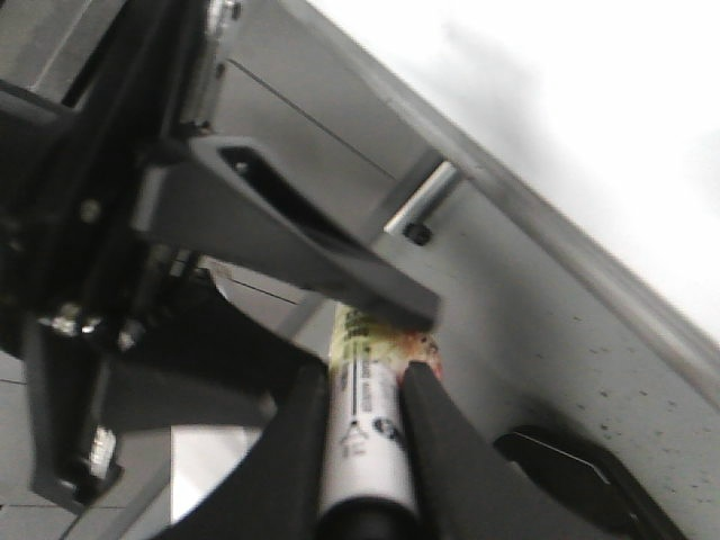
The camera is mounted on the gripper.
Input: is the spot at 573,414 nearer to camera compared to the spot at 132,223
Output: No.
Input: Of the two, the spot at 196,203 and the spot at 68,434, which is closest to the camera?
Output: The spot at 196,203.
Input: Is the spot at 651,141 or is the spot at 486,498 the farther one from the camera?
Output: The spot at 651,141.
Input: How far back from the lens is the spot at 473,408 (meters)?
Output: Approximately 1.245 m.
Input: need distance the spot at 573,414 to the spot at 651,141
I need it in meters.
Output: Approximately 1.052 m.
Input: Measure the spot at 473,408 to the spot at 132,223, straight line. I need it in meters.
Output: Approximately 1.201 m.
